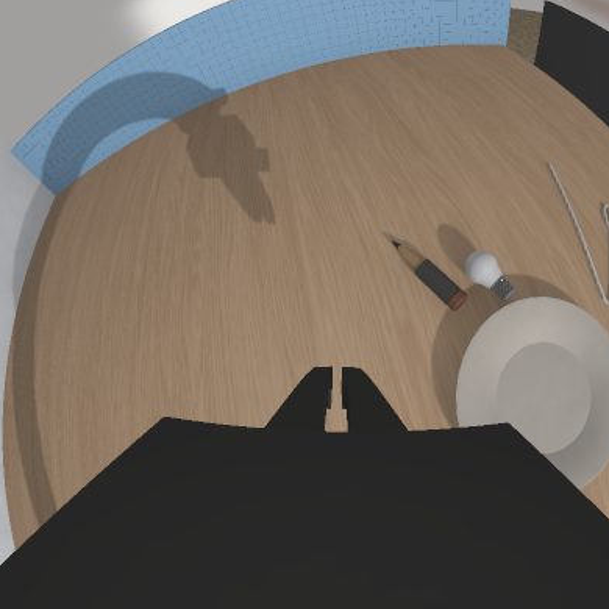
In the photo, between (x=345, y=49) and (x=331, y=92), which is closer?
(x=331, y=92)

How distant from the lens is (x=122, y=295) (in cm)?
36.3

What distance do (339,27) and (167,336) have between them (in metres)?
0.61

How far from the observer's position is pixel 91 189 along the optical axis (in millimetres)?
539

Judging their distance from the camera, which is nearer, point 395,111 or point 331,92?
point 395,111

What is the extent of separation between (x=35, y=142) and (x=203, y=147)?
1.606ft

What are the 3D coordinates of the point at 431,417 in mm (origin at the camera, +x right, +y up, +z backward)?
(97, -88, -216)

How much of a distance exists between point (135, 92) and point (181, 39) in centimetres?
14.8

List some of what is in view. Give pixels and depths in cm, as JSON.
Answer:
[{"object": "plate", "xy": [547, 383], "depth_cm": 19.2}, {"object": "marker", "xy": [434, 278], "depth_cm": 24.2}, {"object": "bulb", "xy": [487, 274], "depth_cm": 22.4}]

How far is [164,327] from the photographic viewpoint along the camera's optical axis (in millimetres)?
321

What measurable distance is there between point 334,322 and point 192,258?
0.19m

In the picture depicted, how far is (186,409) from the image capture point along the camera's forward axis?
0.899ft

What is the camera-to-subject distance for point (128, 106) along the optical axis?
498mm

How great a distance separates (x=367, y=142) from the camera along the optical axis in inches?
14.05

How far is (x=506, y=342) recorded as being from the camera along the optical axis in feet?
0.69

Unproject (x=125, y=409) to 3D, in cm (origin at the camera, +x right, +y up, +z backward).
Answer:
(-20.0, -11.4, -29.3)

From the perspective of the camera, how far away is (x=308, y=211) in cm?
33.0

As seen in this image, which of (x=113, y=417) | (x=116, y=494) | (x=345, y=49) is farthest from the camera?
(x=345, y=49)
